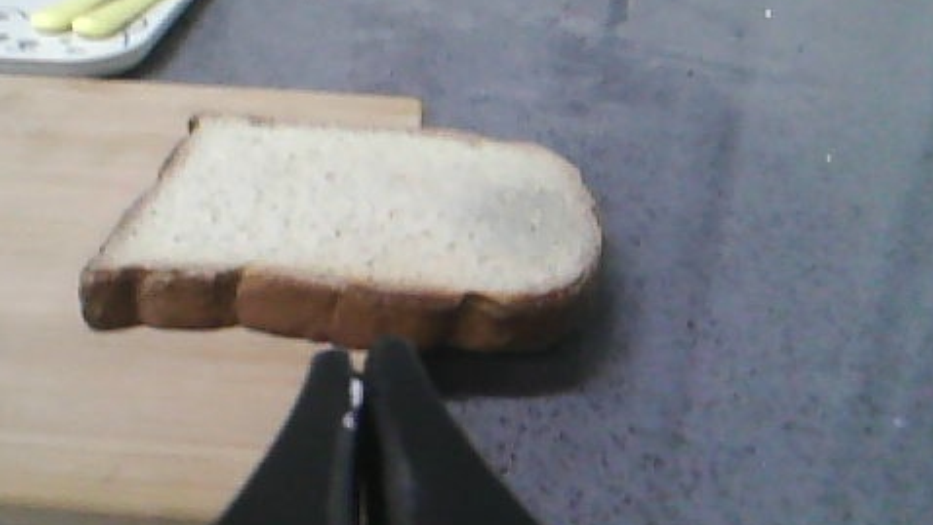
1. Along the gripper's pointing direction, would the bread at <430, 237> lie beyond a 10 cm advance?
Yes.
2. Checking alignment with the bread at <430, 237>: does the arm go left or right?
Right.
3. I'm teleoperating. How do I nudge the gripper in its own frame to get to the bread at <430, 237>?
1.8 cm to the right; 4.8 cm down; 15.3 cm forward.
